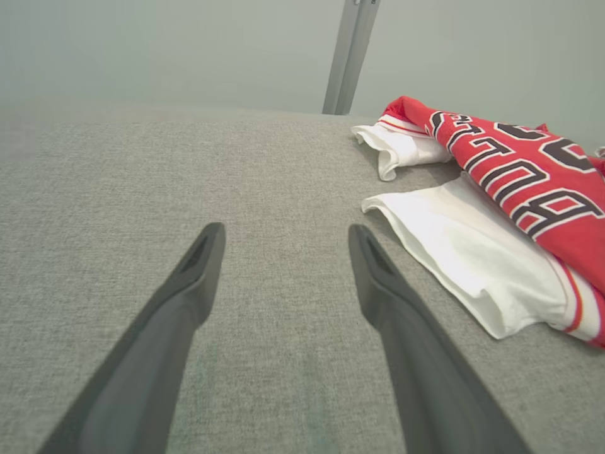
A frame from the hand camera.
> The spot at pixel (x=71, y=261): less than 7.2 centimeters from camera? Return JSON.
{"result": false}
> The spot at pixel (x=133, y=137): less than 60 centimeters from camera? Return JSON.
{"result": true}
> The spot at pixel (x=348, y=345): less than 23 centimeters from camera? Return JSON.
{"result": true}
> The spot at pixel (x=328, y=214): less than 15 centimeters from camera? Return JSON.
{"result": false}
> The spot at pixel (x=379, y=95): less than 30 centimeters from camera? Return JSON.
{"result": false}
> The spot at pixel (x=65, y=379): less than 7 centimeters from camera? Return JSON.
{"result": false}
